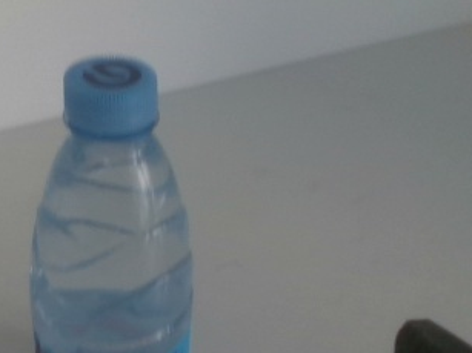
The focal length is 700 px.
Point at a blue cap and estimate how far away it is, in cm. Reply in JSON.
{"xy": [109, 82], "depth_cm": 22.7}
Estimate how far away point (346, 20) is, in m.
0.650
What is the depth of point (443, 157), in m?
0.530
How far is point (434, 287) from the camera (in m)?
0.403
